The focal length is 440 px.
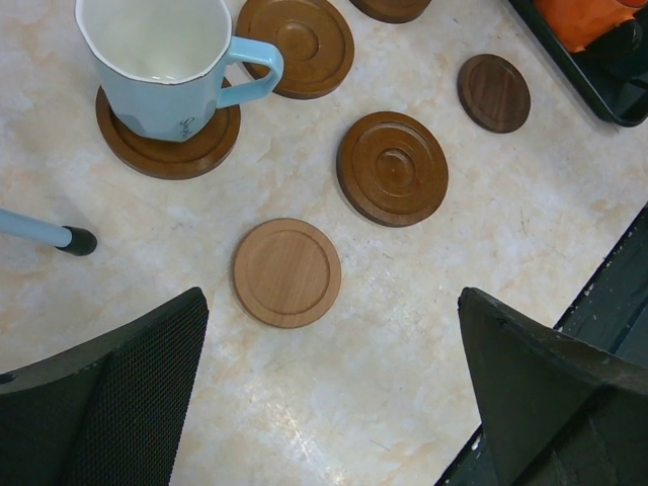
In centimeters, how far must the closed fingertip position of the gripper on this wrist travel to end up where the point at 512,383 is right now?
6.3

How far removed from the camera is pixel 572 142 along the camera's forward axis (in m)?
0.48

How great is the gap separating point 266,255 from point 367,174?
0.12 m

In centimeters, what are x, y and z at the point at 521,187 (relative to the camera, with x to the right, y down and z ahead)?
(20.7, -5.8, 45.2)

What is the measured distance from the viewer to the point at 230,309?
345mm

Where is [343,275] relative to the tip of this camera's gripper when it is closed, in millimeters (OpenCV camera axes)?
(14, 9, 228)

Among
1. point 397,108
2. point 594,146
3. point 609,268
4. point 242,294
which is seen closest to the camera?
point 242,294

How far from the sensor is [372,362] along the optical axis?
37.0 cm

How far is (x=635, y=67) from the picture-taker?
49.5 centimetres

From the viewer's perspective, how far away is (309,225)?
0.37 m

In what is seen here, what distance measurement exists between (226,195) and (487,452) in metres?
0.32

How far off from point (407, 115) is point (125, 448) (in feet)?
1.25

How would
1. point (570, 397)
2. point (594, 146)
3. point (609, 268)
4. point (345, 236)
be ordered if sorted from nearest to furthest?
point (570, 397)
point (345, 236)
point (609, 268)
point (594, 146)

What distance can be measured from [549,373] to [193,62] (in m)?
0.31

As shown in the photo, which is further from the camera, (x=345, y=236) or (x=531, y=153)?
(x=531, y=153)

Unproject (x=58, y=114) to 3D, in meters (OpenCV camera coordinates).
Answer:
(-0.204, -0.098, 0.336)

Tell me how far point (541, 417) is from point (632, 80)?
1.899ft

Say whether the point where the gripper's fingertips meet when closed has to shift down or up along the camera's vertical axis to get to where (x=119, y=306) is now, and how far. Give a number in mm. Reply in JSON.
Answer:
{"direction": "down", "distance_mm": 27}

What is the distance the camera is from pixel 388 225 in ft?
1.29

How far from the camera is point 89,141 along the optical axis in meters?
0.34

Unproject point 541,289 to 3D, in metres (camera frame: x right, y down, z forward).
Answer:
(0.219, 0.046, 0.435)

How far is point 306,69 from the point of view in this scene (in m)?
0.40

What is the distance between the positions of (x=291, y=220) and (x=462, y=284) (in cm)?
17.3

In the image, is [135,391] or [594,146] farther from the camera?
[594,146]

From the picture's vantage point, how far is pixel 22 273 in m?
0.31

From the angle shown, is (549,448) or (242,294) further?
(242,294)

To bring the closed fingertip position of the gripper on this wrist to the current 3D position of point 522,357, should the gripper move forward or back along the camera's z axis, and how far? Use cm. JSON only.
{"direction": "back", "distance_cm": 4.9}
